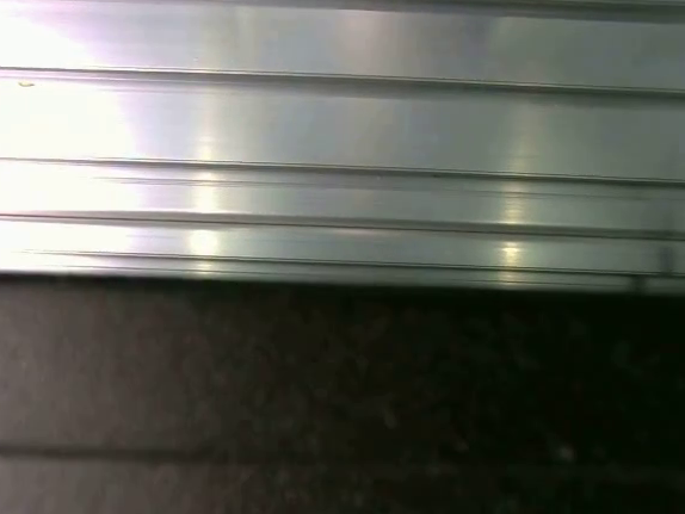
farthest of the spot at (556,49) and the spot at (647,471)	The spot at (556,49)
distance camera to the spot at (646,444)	17 cm
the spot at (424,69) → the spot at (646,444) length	17 cm
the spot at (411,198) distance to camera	21 cm
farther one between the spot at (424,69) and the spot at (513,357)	The spot at (424,69)
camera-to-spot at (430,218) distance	21 cm
